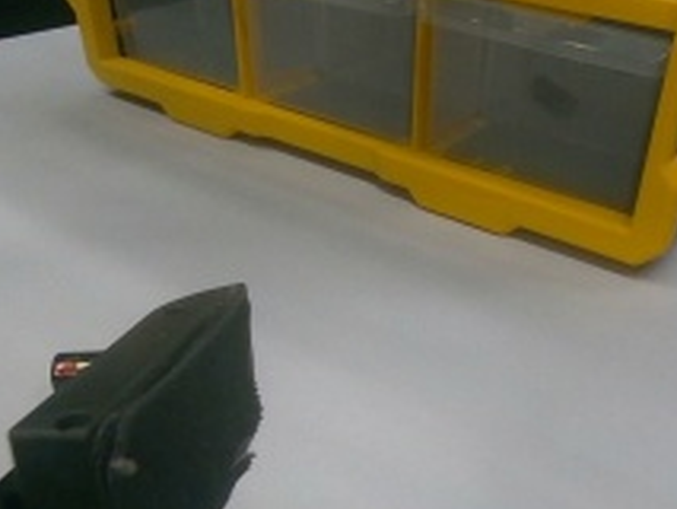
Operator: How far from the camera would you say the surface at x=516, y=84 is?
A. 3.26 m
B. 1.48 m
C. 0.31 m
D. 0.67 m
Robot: C. 0.31 m
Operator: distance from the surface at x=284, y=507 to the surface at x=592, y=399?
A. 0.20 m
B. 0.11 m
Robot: B. 0.11 m
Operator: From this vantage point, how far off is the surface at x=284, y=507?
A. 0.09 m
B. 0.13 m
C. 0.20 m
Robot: C. 0.20 m
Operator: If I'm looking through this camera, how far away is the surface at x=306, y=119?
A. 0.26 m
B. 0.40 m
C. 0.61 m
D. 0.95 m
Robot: B. 0.40 m
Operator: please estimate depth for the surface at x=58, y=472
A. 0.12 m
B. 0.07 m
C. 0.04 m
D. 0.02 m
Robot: B. 0.07 m
